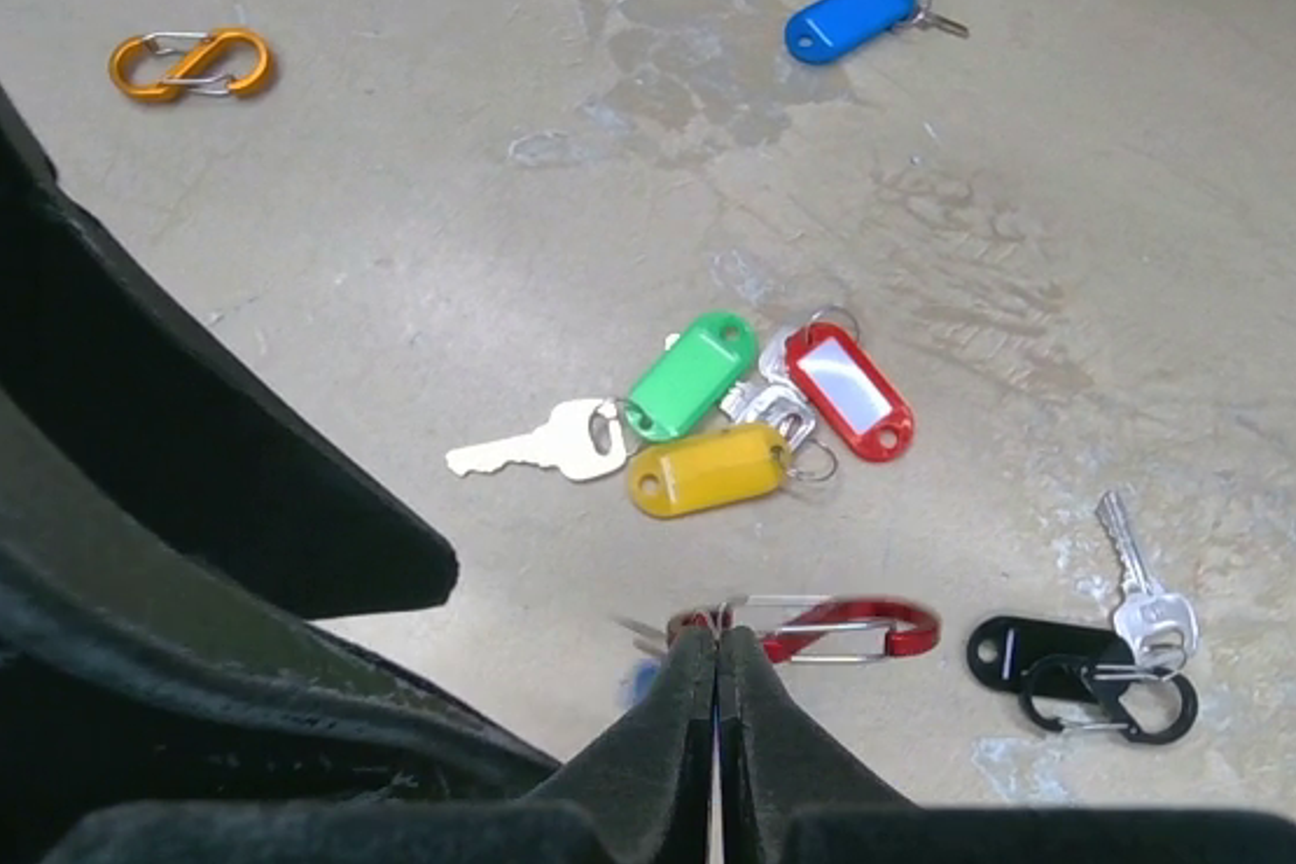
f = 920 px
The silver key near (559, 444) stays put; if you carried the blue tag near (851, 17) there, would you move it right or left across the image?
left
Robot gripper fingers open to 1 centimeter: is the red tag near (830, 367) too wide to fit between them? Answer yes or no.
yes
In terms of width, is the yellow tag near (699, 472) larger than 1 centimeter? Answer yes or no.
yes
